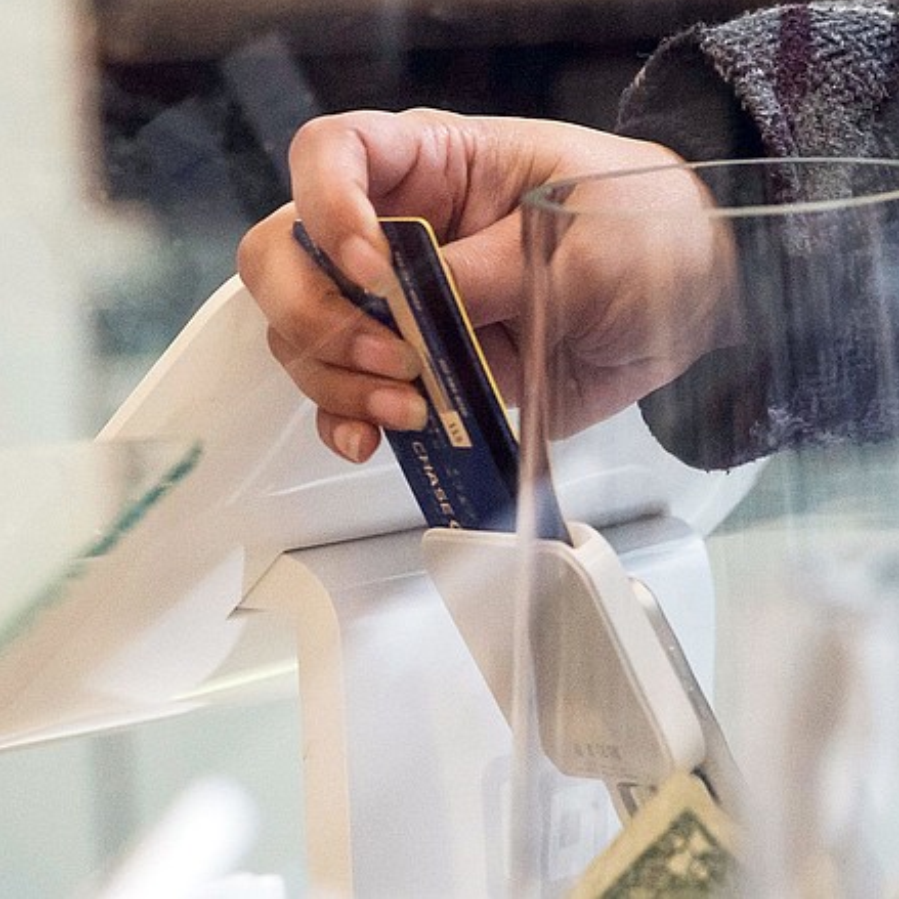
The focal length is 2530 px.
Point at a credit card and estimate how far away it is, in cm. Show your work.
Location: (447, 381)
Edges: (386, 218), (492, 529)
Apparent span = √((492 − 386)² + (529 − 218)²) = 329 px
Actual span ≈ 7.1 cm
Distance from the camera = focal length × actual span / apparent span = 2530 × 7.1 / 329 = 54.6 cm
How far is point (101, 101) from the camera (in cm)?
69.4
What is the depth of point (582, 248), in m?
0.498
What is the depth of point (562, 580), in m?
0.508
